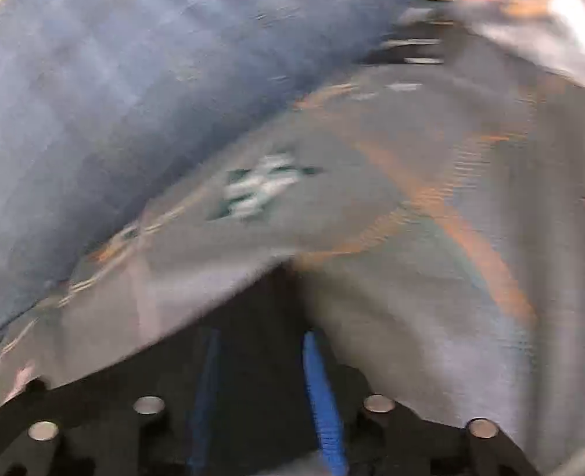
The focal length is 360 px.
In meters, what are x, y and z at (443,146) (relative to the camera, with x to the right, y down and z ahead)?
(0.105, -0.062, 0.224)

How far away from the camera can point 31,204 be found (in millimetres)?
435

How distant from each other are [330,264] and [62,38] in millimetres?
455

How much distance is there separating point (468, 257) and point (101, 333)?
0.315 meters

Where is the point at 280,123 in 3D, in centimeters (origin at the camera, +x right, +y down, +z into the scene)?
(-1.1, -12.5, 37.6)

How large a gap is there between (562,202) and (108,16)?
0.501 meters

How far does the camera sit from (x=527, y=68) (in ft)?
0.725

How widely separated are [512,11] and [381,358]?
0.305 metres

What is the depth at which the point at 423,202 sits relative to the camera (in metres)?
0.209

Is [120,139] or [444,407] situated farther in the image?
[120,139]

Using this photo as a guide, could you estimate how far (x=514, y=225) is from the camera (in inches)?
6.44

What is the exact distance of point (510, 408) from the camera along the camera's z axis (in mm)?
123

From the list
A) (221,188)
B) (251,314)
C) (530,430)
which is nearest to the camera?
(530,430)

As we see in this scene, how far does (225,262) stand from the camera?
269mm

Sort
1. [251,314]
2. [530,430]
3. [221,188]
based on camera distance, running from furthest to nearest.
[221,188], [251,314], [530,430]

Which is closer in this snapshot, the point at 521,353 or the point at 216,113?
the point at 521,353

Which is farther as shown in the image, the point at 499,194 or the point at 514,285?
the point at 499,194

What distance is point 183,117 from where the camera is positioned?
424mm

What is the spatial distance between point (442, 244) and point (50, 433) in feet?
0.628

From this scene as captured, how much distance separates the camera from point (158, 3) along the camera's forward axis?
35.2cm

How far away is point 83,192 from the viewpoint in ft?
1.462

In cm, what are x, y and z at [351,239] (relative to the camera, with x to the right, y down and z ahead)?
(3.7, 0.1, 22.2)

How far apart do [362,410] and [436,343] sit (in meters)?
0.100
